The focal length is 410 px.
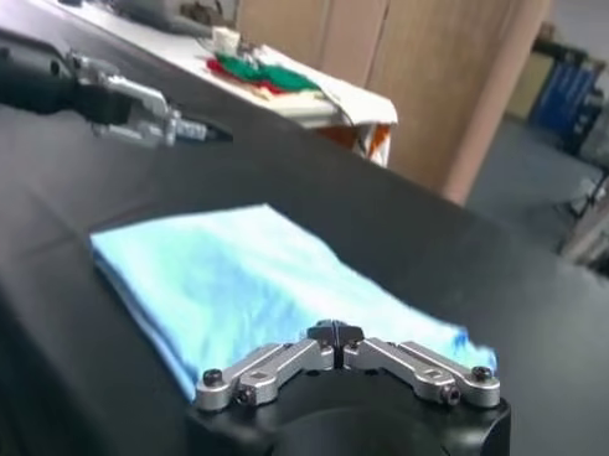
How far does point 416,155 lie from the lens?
2016 mm

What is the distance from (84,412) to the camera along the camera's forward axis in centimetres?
23.9

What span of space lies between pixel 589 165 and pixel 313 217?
564.9cm

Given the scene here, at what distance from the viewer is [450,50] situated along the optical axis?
1.76 m

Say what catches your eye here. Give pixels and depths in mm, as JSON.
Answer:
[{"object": "cloth", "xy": [251, 279], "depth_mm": 327}]

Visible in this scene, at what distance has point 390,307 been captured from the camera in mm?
341

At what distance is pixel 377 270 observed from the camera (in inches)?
17.06

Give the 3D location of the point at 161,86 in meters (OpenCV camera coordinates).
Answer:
(-0.290, -0.288, 0.836)

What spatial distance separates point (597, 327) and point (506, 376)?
0.17 metres

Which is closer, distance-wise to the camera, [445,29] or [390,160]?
[445,29]

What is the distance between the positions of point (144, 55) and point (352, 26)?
1271 mm

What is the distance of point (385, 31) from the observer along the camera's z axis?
178.3cm

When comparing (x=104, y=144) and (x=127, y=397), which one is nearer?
(x=127, y=397)

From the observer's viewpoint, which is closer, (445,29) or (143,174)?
(143,174)

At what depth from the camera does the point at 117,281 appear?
0.33 m

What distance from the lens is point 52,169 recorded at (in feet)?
1.54

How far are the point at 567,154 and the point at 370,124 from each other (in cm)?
509.9

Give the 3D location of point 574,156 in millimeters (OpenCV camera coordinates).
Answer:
(3491, -920, 5160)
